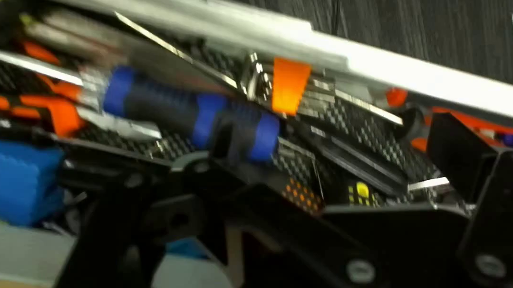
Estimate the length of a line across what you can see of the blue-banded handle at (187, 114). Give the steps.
Physical span ≈ 12.0 cm
Endpoints: (106, 90), (276, 142)
Span in the image = √((276 - 106)² + (142 - 90)²) = 178 px
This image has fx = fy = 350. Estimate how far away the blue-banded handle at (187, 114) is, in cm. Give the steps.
Depth = focal length × physical span / span in the image = 350 × 12.0 / 178 = 23.6 cm
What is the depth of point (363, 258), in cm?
7.0
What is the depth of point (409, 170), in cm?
28.4
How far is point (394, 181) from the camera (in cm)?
27.0
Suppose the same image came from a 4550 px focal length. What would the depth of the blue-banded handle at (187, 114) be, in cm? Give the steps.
Depth = focal length × physical span / span in the image = 4550 × 12.0 / 178 = 306.7 cm
